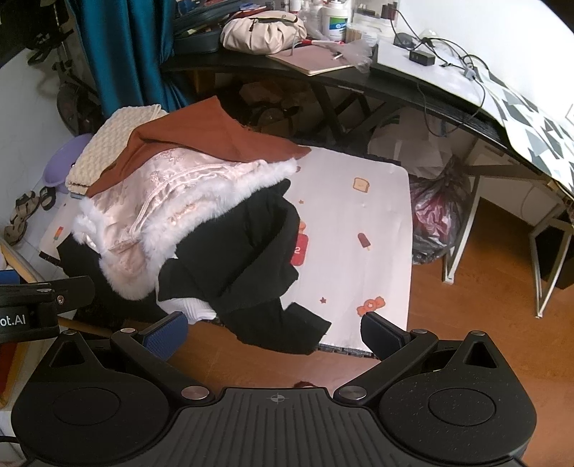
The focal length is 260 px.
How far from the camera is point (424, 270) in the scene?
3.481 ft

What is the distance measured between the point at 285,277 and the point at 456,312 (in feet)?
3.108

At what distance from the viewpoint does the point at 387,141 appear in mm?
860

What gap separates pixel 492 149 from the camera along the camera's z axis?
34.79 inches

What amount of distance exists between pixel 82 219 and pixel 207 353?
25.43 inches

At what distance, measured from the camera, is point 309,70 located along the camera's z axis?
514 mm

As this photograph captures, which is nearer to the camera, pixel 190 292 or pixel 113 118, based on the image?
pixel 190 292

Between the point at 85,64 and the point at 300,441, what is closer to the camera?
the point at 300,441

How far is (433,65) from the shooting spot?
51.6 centimetres

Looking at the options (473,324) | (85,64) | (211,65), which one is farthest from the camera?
(85,64)

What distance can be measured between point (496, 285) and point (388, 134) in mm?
938

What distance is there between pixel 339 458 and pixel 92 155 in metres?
0.827

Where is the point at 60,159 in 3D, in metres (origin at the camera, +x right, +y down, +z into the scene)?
(-1.457, -0.629, 1.320)

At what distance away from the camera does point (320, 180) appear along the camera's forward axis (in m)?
0.643

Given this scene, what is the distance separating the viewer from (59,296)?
0.109m

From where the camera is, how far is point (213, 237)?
1.569ft

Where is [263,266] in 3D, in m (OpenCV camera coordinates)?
(-0.018, 0.024, 0.445)

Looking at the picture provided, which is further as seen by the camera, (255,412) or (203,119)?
(203,119)

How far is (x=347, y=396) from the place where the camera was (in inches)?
2.17

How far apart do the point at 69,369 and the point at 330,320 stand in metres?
0.472

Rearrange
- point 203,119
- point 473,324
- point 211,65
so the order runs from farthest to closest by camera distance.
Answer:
point 473,324
point 211,65
point 203,119

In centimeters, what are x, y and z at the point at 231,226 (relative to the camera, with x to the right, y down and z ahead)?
(-7.9, -4.7, 48.9)

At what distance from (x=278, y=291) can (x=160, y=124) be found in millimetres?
406
